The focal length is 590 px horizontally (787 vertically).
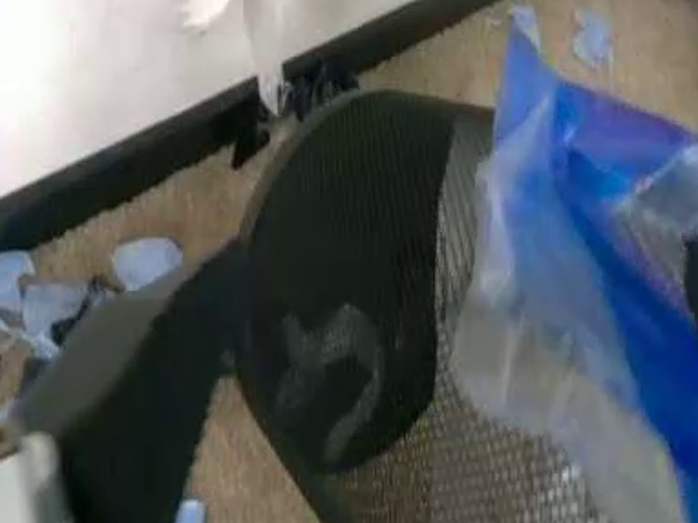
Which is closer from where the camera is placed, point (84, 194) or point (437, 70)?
point (84, 194)

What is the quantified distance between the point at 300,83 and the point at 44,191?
0.21 meters

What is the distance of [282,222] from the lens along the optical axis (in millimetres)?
339

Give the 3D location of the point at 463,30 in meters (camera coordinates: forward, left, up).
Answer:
(0.666, -0.131, 0.197)

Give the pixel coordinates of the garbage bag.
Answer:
[634, 319]

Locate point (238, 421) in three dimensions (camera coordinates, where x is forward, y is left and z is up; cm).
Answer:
(46.4, 8.2, -9.1)

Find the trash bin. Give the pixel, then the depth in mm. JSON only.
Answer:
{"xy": [362, 319], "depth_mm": 382}

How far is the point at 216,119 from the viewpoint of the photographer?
502 millimetres

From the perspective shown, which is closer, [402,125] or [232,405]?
[402,125]

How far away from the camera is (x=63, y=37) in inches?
14.67

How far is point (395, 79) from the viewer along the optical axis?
0.62 metres

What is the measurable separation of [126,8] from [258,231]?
0.15 metres

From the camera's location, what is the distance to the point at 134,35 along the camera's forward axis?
1.326 feet

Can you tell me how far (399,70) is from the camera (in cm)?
62.0

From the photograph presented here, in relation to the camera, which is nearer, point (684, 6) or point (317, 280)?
point (317, 280)

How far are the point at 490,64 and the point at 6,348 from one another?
0.50 m

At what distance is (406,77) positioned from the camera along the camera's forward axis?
62.1cm

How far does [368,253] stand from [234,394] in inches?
6.27

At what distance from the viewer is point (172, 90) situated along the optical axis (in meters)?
0.46
